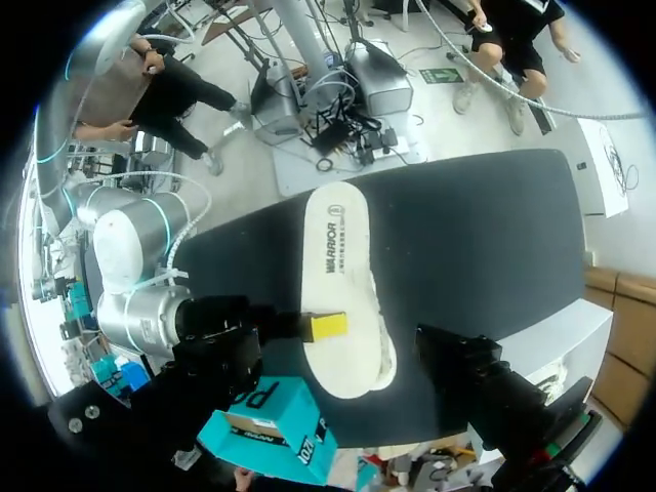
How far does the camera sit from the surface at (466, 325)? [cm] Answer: 33.2
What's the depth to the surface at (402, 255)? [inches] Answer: 14.9
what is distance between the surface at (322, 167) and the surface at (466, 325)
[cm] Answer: 102.7
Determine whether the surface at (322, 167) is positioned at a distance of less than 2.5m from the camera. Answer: yes
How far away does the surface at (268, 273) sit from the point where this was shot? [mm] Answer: 451
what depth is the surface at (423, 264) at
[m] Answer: 0.365
